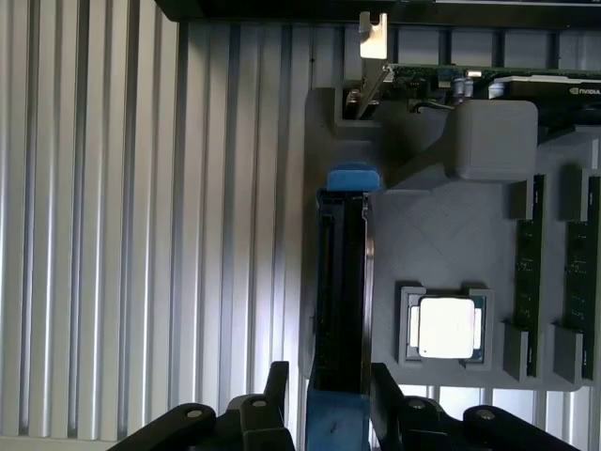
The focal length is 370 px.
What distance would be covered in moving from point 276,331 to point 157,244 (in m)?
0.114

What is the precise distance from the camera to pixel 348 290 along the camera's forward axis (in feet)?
0.403

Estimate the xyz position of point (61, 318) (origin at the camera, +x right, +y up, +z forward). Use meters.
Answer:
(-0.189, -0.070, 0.290)

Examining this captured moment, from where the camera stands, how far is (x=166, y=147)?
28.3 cm

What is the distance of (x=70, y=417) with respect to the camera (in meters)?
0.293

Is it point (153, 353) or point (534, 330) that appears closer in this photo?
point (534, 330)

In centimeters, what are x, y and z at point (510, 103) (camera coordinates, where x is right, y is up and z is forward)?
(7.5, 4.5, 13.1)

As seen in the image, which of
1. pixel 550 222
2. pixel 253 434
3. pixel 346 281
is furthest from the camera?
pixel 550 222

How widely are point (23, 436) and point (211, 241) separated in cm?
22.0

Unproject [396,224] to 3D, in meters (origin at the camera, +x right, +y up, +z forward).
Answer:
(0.071, 0.004, 0.272)

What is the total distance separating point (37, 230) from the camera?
28.9 cm

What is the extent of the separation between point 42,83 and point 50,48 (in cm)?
2.8

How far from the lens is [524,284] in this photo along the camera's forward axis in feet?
0.855

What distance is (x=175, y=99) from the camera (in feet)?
0.927

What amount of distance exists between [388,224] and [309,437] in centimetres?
17.8

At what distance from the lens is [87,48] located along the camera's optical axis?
0.286m

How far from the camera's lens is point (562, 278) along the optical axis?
268 mm

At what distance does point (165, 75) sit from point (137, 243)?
0.432 feet

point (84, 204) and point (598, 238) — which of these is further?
point (84, 204)

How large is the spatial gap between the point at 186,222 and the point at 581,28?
1.050 ft

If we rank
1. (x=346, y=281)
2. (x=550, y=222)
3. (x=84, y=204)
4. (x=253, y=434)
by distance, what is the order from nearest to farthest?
(x=253, y=434), (x=346, y=281), (x=550, y=222), (x=84, y=204)

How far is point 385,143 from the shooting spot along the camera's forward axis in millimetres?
270

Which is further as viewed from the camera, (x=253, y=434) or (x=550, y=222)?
(x=550, y=222)
